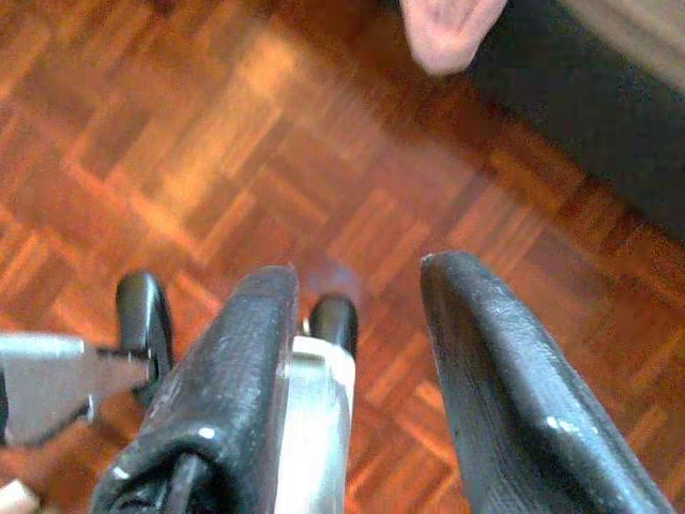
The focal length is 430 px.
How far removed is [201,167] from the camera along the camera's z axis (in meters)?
0.674

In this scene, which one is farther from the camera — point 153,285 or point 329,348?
point 153,285

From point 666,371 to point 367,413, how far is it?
0.461 m

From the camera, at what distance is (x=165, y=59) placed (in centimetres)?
67.0

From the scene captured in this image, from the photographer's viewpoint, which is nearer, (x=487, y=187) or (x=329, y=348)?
(x=329, y=348)

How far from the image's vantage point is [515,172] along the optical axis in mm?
652

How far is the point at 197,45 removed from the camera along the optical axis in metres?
0.669

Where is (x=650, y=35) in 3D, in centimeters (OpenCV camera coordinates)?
(27.4, -19.0, 37.5)

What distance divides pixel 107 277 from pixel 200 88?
1.091 feet

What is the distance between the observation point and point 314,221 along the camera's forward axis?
66.7 centimetres

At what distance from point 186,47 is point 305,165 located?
26.2cm

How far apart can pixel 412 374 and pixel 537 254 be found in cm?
26.7

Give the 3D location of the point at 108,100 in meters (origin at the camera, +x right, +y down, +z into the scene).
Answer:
(-0.363, -0.239, 0.673)

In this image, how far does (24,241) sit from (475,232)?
0.709m

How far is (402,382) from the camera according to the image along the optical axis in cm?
66.0

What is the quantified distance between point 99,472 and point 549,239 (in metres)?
0.792

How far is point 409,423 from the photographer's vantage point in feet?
2.162

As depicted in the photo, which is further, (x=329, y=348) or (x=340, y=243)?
(x=340, y=243)

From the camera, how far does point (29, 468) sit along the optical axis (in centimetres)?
68.8

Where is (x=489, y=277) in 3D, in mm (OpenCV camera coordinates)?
(27, 5, 78)

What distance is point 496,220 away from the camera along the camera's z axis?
655 millimetres
